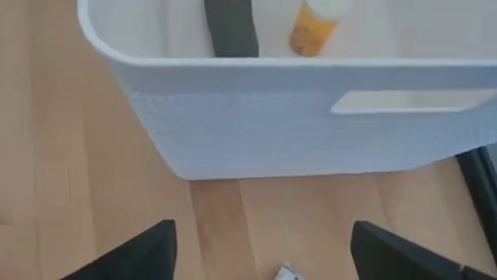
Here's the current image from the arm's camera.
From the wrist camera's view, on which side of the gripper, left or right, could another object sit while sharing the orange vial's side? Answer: right
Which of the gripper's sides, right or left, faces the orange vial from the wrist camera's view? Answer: right
